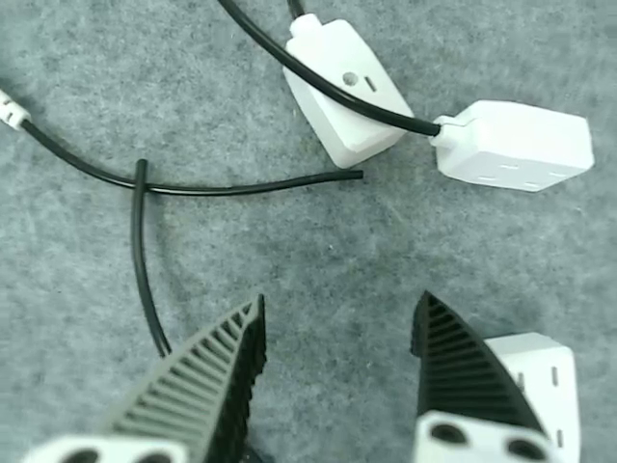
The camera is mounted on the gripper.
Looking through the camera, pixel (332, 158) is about 6.1 inches away.
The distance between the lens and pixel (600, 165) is 6.8 inches.
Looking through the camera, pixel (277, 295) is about 6.0 inches away.
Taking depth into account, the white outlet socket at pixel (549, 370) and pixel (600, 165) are 3.5 inches apart.
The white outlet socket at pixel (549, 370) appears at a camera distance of 5.4 inches.
